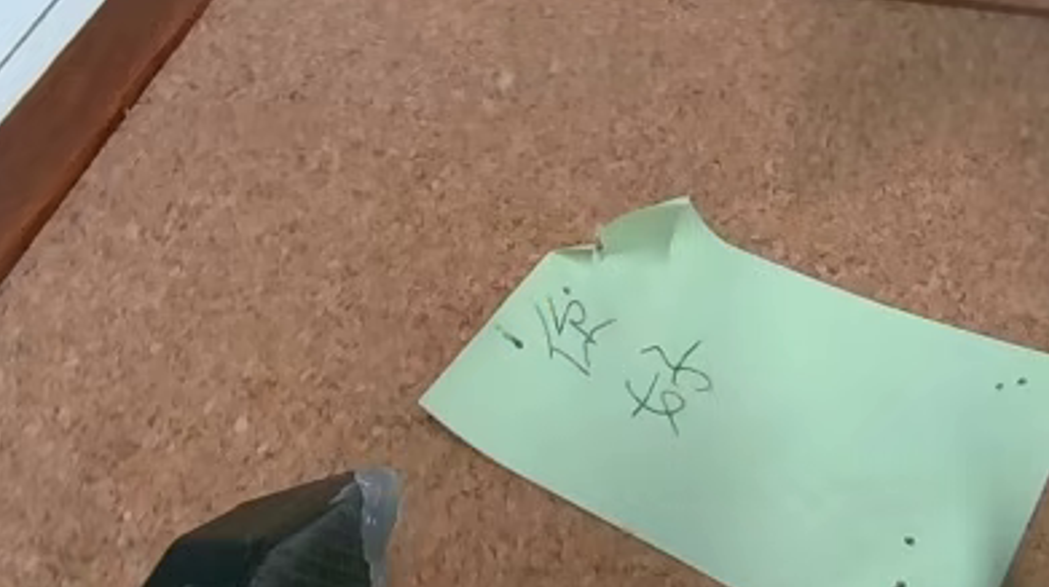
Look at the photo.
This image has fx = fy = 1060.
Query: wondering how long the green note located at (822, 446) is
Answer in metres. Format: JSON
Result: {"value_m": 0.08}
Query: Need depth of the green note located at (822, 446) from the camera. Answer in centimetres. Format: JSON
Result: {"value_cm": 14}
